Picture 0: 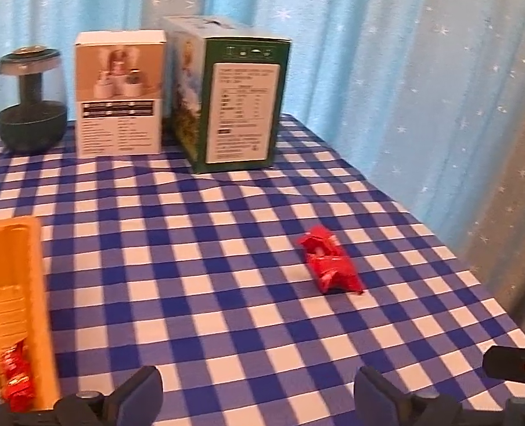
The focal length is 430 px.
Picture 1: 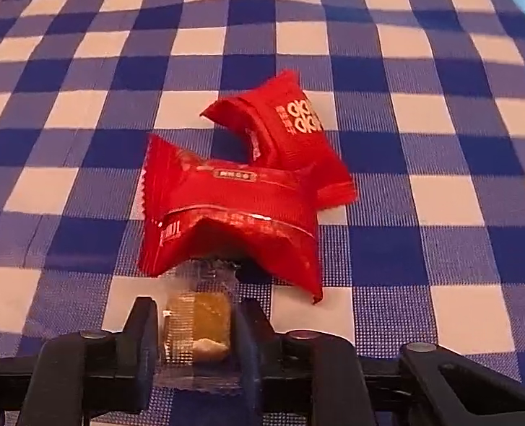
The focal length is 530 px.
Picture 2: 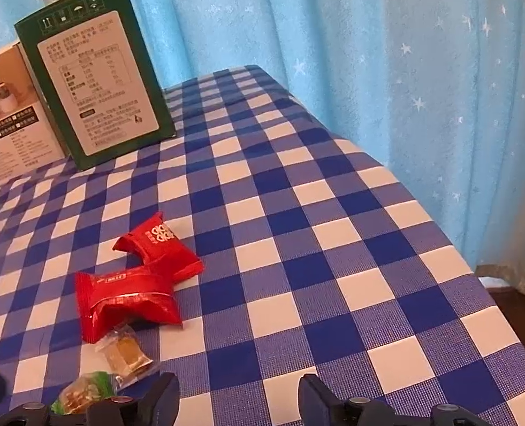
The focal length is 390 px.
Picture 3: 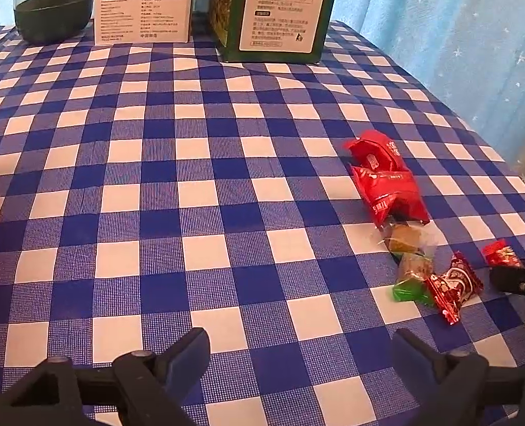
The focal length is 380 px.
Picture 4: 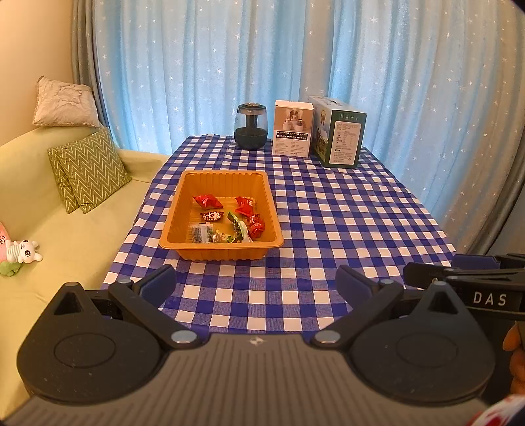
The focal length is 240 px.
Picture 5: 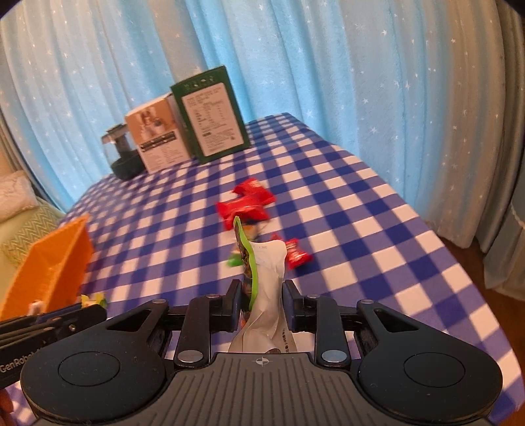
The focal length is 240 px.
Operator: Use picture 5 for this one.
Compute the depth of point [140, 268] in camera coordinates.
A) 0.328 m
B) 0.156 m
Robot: A) 0.328 m
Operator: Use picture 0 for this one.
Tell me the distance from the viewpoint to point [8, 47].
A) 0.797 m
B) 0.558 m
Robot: A) 0.797 m
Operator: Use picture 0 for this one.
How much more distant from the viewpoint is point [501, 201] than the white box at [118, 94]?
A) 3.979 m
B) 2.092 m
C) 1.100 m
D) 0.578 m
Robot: D) 0.578 m
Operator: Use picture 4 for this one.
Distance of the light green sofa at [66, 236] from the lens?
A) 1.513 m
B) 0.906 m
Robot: B) 0.906 m
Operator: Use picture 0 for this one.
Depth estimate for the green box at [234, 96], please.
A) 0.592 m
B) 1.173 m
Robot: A) 0.592 m
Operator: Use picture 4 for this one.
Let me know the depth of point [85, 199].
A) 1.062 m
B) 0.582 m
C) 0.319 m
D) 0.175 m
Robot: A) 1.062 m
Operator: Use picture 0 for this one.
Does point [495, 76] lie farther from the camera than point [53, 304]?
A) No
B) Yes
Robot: B) Yes
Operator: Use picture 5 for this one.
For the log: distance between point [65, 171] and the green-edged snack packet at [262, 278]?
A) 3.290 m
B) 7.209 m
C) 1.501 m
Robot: C) 1.501 m
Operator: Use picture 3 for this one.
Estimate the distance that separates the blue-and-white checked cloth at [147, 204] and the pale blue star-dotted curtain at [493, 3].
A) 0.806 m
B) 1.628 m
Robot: A) 0.806 m
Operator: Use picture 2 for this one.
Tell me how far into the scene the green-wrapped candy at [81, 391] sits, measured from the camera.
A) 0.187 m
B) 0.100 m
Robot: A) 0.187 m
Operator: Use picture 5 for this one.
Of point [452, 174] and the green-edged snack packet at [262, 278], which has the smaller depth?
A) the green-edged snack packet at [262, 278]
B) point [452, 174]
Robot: A) the green-edged snack packet at [262, 278]
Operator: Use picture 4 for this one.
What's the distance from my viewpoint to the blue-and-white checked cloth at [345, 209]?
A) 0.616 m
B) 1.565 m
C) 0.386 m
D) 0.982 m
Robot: A) 0.616 m
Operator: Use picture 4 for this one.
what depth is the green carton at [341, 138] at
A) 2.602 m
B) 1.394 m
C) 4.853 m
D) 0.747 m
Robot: D) 0.747 m
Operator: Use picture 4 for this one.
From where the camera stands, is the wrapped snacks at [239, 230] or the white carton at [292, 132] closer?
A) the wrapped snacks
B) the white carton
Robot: A) the wrapped snacks
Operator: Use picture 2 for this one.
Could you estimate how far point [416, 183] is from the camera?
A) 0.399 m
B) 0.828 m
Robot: B) 0.828 m
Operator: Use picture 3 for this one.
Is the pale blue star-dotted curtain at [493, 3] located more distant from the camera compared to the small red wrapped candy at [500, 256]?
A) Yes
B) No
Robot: A) Yes
